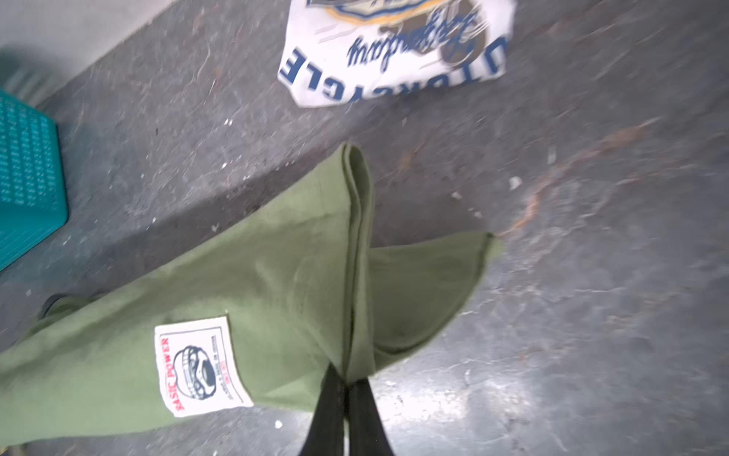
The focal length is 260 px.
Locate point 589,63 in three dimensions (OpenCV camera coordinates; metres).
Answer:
(0.194, -0.124, 0.206)

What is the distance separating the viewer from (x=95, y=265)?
0.392m

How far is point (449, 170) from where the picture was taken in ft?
0.771

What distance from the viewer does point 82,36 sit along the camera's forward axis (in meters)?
0.419

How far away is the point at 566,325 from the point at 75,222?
0.658m

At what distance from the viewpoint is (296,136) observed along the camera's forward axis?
0.954 feet

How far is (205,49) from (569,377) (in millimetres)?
517

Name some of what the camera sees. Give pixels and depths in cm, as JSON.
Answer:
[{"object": "white rectangular sewn label", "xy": [199, 365], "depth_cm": 16.5}, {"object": "dark grey mottled desk", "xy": [591, 315], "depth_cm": 19.5}]

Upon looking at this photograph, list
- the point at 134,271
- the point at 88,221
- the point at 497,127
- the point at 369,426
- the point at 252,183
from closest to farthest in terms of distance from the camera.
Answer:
the point at 369,426, the point at 497,127, the point at 252,183, the point at 134,271, the point at 88,221

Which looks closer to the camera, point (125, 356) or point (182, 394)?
point (182, 394)

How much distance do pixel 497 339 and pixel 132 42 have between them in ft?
2.012

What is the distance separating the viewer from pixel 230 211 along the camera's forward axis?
1.030ft

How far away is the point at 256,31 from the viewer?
0.320 metres

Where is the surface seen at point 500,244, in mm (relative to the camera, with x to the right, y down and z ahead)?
(127, 13, 215)

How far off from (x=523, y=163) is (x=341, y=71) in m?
0.174

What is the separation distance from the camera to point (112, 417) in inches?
7.99

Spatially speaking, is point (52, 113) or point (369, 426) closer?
point (369, 426)

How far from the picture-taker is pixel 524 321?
20.9cm
